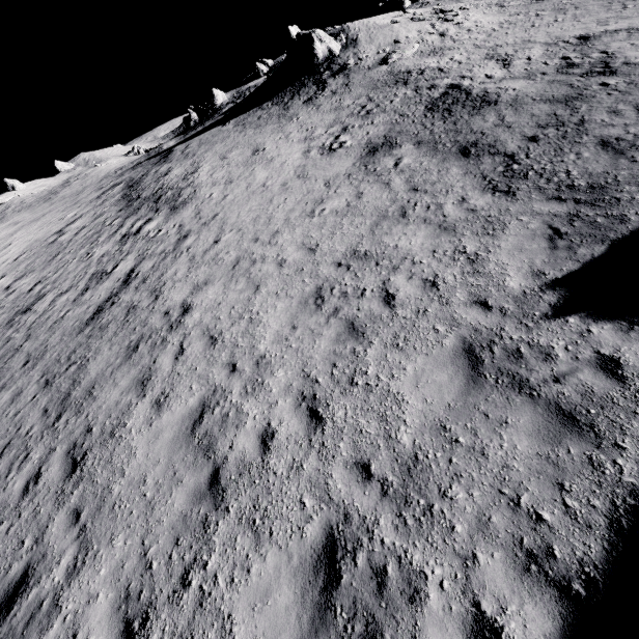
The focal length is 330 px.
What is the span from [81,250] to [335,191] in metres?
14.3

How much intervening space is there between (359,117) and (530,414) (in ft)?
60.3

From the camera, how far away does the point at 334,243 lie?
1046 centimetres

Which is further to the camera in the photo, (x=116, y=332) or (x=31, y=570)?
(x=116, y=332)

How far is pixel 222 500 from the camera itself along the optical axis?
19.0 ft

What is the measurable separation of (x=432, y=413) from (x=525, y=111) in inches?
516

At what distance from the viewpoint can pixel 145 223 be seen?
17511 mm

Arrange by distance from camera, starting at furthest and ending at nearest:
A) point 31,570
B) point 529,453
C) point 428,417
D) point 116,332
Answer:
point 116,332 > point 31,570 > point 428,417 > point 529,453

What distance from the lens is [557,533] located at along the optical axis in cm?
401

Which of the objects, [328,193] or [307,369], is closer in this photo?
[307,369]

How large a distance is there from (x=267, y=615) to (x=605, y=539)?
4.24 m

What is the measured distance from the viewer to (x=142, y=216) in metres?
18.5

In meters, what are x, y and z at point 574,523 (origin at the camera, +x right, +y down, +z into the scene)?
(3.04, 2.44, 4.02)

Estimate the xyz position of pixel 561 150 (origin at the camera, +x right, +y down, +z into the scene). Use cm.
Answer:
(723, -504, 990)

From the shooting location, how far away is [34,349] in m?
12.0

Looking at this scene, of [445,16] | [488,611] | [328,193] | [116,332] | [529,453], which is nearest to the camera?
[488,611]

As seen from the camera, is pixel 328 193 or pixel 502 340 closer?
pixel 502 340

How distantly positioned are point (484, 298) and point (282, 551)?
5986 mm

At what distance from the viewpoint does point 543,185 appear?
29.8ft

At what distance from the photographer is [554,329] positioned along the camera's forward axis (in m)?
5.97

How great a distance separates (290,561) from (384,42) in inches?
1316

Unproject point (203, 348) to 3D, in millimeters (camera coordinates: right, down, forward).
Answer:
(-3132, 767, 8958)

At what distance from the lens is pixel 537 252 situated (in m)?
7.47
